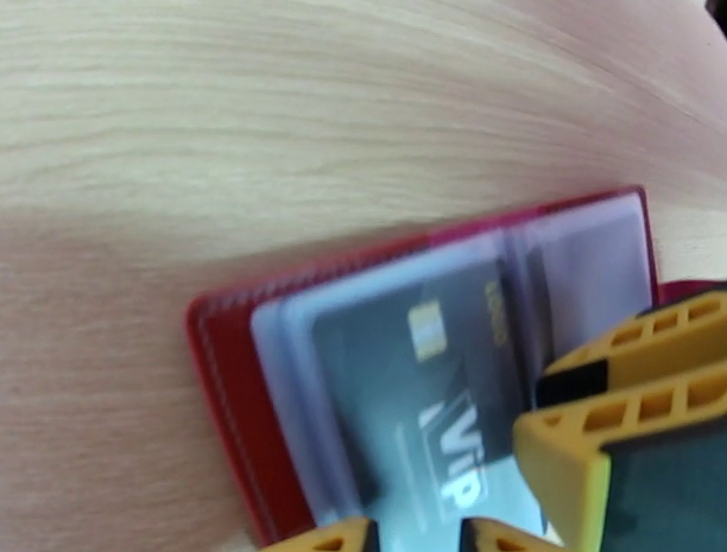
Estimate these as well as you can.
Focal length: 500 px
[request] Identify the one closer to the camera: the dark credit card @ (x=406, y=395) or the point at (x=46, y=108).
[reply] the point at (x=46, y=108)
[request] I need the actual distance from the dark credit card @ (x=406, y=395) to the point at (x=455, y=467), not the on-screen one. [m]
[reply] approximately 0.024 meters
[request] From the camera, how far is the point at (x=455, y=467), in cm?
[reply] approximately 11.4 centimeters
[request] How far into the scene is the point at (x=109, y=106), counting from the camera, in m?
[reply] approximately 0.086 meters
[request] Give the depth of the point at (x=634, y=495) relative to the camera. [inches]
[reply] approximately 3.0 inches
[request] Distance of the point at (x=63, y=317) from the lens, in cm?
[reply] approximately 8.2 centimeters
